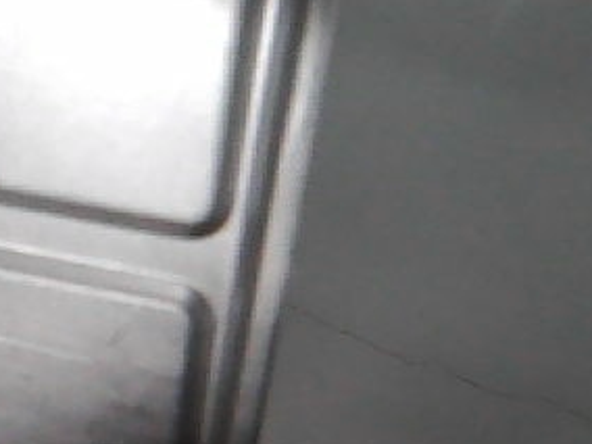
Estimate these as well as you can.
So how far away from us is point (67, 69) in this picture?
The distance between the lens and point (67, 69) is 10.9 cm.
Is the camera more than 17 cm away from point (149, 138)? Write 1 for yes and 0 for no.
0
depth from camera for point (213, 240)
The z-distance from the camera to point (213, 240) is 11.2 cm.
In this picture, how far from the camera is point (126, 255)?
In this image, the depth of point (126, 255) is roughly 11.3 cm.
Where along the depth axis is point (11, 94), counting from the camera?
The camera sees point (11, 94) at a depth of 11.0 cm.
